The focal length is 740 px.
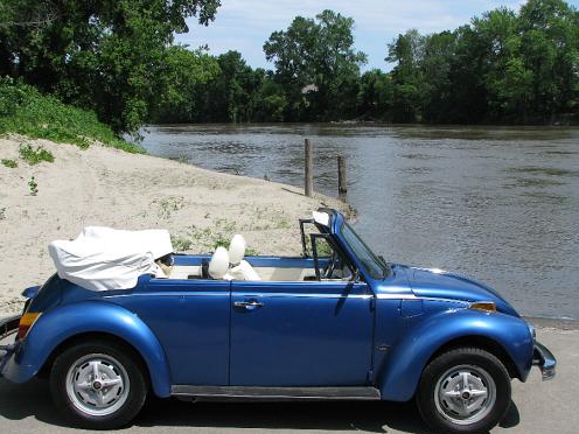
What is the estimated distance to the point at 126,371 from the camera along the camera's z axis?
188 inches

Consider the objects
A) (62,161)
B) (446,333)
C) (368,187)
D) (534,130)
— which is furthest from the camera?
(534,130)

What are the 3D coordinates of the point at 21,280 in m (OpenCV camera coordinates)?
(-3.26, 0.77, 8.98)

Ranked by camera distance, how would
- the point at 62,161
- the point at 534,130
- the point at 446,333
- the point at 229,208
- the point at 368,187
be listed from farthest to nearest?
1. the point at 534,130
2. the point at 368,187
3. the point at 62,161
4. the point at 229,208
5. the point at 446,333

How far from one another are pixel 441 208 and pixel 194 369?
16523 millimetres

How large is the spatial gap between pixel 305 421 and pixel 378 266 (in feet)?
3.94

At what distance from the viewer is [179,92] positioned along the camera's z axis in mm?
32214

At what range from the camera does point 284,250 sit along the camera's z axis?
11679 mm

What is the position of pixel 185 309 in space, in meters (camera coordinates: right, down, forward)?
(-0.68, 0.60, 4.80)

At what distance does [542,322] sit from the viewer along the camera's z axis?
7832 millimetres

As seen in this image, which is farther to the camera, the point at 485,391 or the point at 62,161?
the point at 62,161

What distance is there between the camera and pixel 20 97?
26.0 m

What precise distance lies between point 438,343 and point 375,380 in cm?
49

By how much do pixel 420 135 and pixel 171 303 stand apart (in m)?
63.0

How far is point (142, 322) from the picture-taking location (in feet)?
15.8

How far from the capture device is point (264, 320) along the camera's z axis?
4.81 meters

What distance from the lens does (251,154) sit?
4253cm

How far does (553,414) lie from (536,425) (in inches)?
10.3

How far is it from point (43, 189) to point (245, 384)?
11116 mm

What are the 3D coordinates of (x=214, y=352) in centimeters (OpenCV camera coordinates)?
(-49, 89, 484)

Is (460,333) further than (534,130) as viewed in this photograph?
No

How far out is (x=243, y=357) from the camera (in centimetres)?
485
